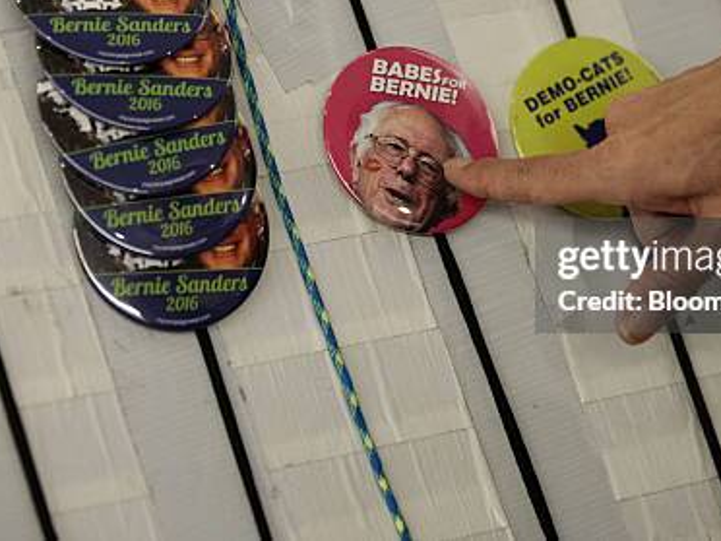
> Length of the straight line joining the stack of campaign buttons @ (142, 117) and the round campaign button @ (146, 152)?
Best guess: 0.013 m.
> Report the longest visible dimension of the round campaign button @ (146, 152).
Around 0.076 m, longest side.
